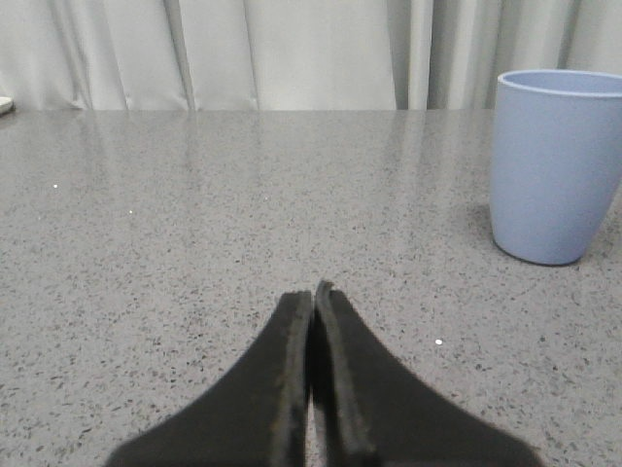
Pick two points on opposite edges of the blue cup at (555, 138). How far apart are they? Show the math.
True size: about 12.1 cm
Edge pixels: (555, 70), (555, 264)
Apparent size = 264 - 70 = 194 px
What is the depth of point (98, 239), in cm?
32.6
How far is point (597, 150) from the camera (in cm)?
24.7
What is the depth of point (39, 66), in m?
0.647
